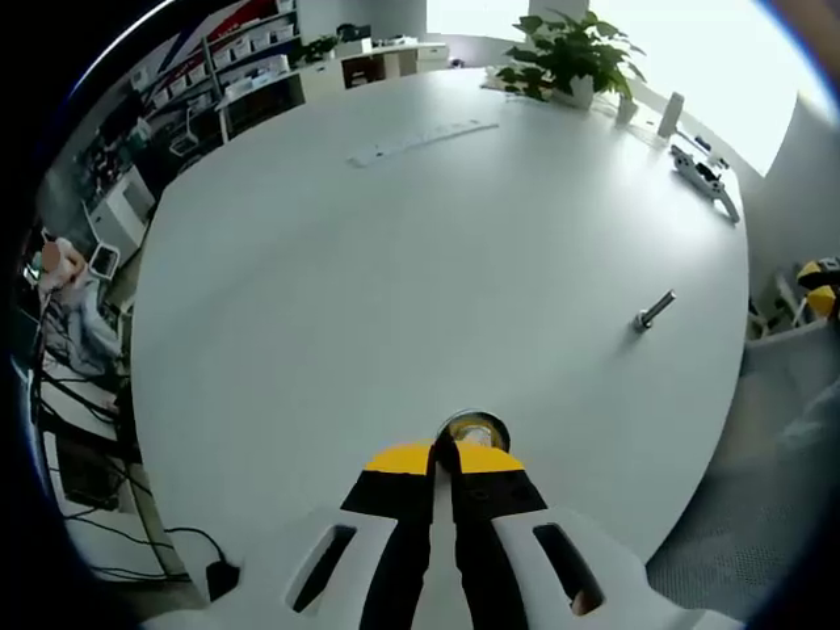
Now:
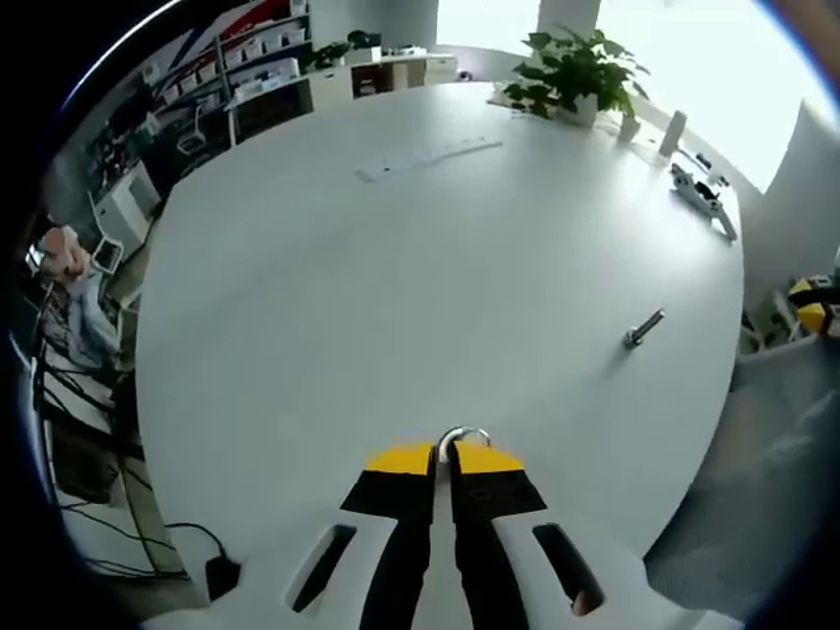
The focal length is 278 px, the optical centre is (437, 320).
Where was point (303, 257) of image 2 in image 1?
[296, 248]
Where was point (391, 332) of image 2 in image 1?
[388, 321]
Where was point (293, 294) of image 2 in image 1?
[286, 286]
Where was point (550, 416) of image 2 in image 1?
[557, 404]
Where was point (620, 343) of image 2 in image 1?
[629, 326]
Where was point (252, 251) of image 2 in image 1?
[245, 245]
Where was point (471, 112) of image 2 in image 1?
[465, 96]
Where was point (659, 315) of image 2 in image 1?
[670, 297]
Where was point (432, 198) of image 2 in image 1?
[427, 182]
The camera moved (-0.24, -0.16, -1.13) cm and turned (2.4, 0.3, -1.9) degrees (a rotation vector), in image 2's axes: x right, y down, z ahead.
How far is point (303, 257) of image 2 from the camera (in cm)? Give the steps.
Match in image 1: (296, 248)
Lens distortion: too large to triangulate
Depth ≈ 29.3 cm
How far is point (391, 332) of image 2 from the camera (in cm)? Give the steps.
Match in image 1: (388, 321)
Lens distortion: small
Without the rotation = (388, 321) rotated by (-2.4, -0.3, 1.9) degrees = (386, 331)
Parallax in x = 386 - 391 = -5 px, too small to triangulate
Depth ≈ 24.5 cm
